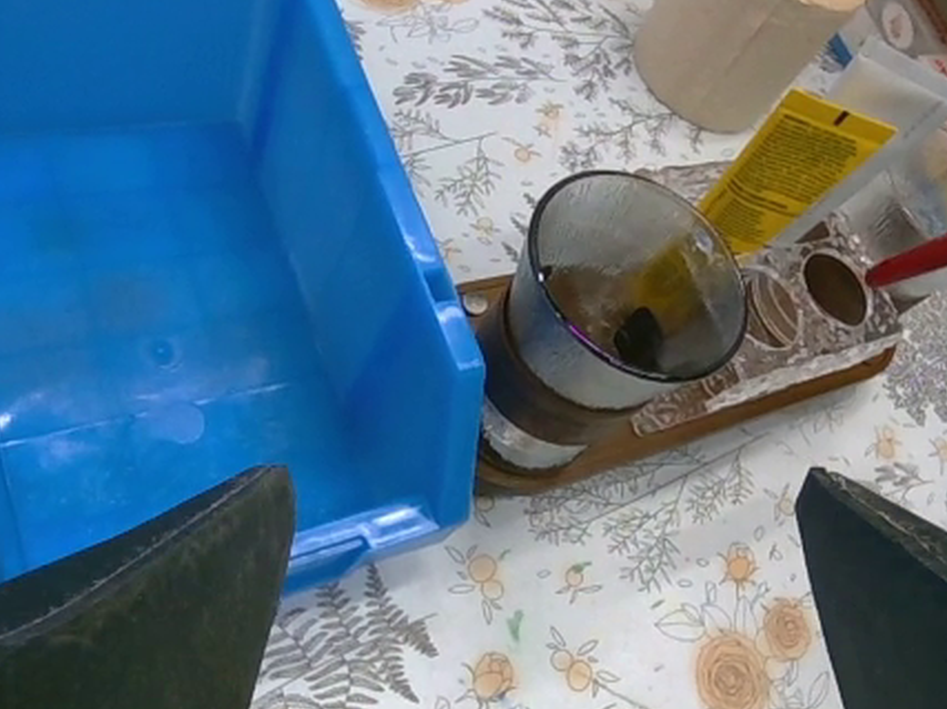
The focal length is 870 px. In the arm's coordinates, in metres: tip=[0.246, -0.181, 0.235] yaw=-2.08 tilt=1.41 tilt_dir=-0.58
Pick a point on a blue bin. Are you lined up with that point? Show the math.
Blue bin: at (129, 224)
Where the gripper would land if lowered straight down: (299, 697)
Error right in the picture ≈ -0.101 m
Error up in the picture ≈ 0.181 m
Picture right, in the arm's axes = (cos(yaw), sin(yaw)) = (cos(-2.08), sin(-2.08)) = (-0.487, -0.873)
Picture up, in the arm's axes = (-sin(yaw), cos(yaw)) = (0.873, -0.487)
Move = error right × picture right + error up × picture up = -0.101 × (-0.487, -0.873) + 0.181 × (0.873, -0.487) = (0.207, 0.000) m
New position = tip + move = (0.246, -0.181) + (0.207, 0.000) = (0.453, -0.181) m
Distance to move = √(0.207² + 0.000²) = 0.207 m
Lined up (within 0.02 m)? 0.207 ≥ 0.02, so no
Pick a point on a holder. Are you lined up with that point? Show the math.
Holder: at (768, 362)
Where the gripper would land if lowered straight down: (299, 697)
Error right in the picture ≈ 0.143 m
Error up in the picture ≈ 0.122 m
Picture right, in the arm's axes = (cos(yaw), sin(yaw)) = (cos(-2.08), sin(-2.08)) = (-0.487, -0.873)
Picture up, in the arm's axes = (-sin(yaw), cos(yaw)) = (0.873, -0.487)
Move = error right × picture right + error up × picture up = 0.143 × (-0.487, -0.873) + 0.122 × (0.873, -0.487) = (0.037, -0.184) m
New position = tip + move = (0.246, -0.181) + (0.037, -0.184) = (0.283, -0.365) m
Distance to move = √(0.037² + (-0.184)²) = 0.188 m
Lined up (within 0.02 m)? 0.188 ≥ 0.02, so no
